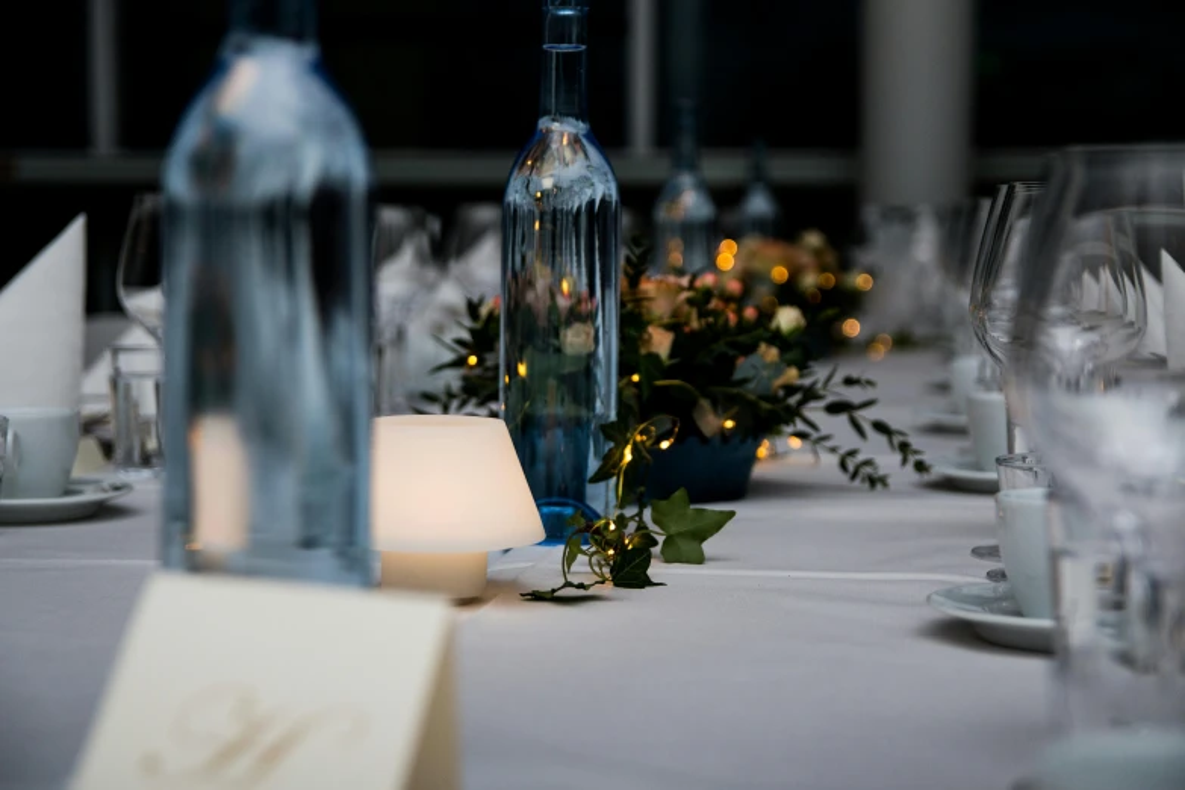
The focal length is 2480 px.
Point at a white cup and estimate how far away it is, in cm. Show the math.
Pixel: (1026, 548)
Opposite edges: (1017, 489), (1038, 618)
Size in the image = √((1038 − 1017)² + (618 − 489)²) = 131 px
Actual size ≈ 6.9 cm
Depth = focal length × actual size / size in the image = 2480 × 6.9 / 131 = 130.6 cm
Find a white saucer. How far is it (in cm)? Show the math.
Pixel: (995, 616)
Opposite edges: (929, 594), (1052, 642)
Size in the image = √((1052 − 929)² + (642 − 594)²) = 132 px
Actual size ≈ 7.0 cm
Depth = focal length × actual size / size in the image = 2480 × 7.0 / 132 = 131.5 cm
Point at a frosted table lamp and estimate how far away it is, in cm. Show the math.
Pixel: (445, 501)
Opposite edges: (441, 415), (453, 597)
Size in the image = √((453 − 441)² + (597 − 415)²) = 182 px
Actual size ≈ 10.0 cm
Depth = focal length × actual size / size in the image = 2480 × 10.0 / 182 = 136.3 cm
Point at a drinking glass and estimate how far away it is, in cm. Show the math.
Pixel: (1004, 282)
Opposite edges: (1007, 185), (1010, 451)
Size in the image = √((1010 − 1007)² + (451 − 185)²) = 266 px
Actual size ≈ 17.2 cm
Depth = focal length × actual size / size in the image = 2480 × 17.2 / 266 = 160.4 cm
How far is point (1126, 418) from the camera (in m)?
1.080
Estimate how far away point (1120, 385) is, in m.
1.090
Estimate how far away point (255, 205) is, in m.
1.022
